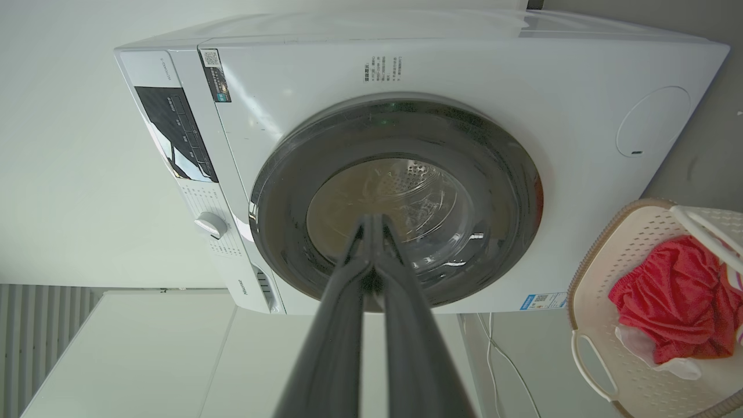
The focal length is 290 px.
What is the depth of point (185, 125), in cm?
41.6
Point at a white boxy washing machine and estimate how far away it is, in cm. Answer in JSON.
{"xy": [478, 122], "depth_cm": 36.4}
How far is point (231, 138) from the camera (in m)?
0.425
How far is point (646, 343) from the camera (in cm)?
43.7
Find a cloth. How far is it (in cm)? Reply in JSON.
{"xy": [674, 301], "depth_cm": 38.9}
